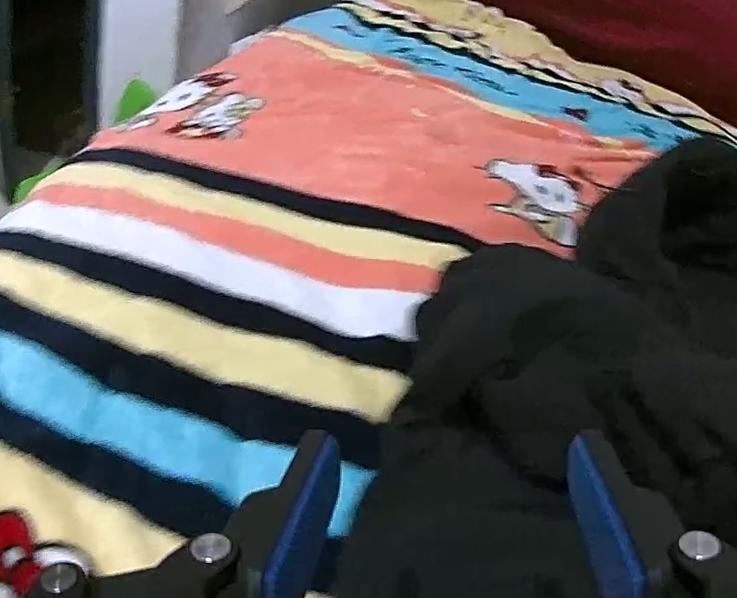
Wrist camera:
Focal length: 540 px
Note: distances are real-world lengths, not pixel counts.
**Point [658, 105] is how far from point [552, 391]?**
~128.4 centimetres

**Is point [48, 294] located more distant from the camera compared to point [139, 178]?**
nope

**Between point [494, 55] and point [48, 294], how far is it?**
~116.2 centimetres

**Is it more than 70 centimetres from the camera to point [85, 101]?**
yep

**what is distance of point [494, 55] to the camera**
~120.6 centimetres

